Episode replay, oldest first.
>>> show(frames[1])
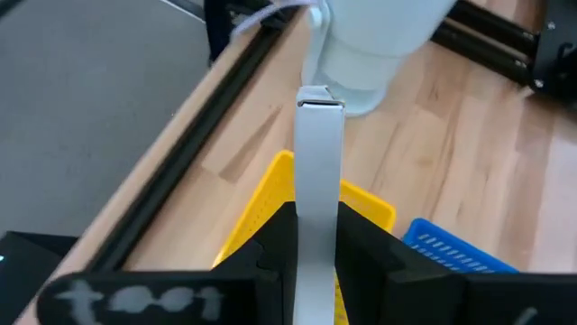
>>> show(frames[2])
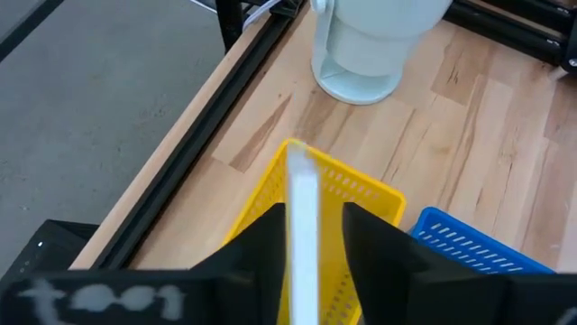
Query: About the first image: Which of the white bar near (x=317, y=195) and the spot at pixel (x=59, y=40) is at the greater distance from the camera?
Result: The spot at pixel (x=59, y=40).
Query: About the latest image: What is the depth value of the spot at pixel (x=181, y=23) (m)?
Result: 1.342 meters.
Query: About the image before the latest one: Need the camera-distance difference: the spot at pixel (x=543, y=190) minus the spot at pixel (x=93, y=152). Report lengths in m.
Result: -0.756 meters.
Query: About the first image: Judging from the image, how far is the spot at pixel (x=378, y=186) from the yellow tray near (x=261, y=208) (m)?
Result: 0.133 meters.
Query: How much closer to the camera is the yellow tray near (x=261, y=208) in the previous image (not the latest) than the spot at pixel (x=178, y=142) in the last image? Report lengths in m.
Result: 0.047 meters.
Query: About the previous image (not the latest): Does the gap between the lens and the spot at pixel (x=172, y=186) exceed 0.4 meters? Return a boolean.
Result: False
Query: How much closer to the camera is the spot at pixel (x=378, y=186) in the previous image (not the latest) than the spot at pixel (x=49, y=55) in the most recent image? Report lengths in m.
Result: 0.964 meters.
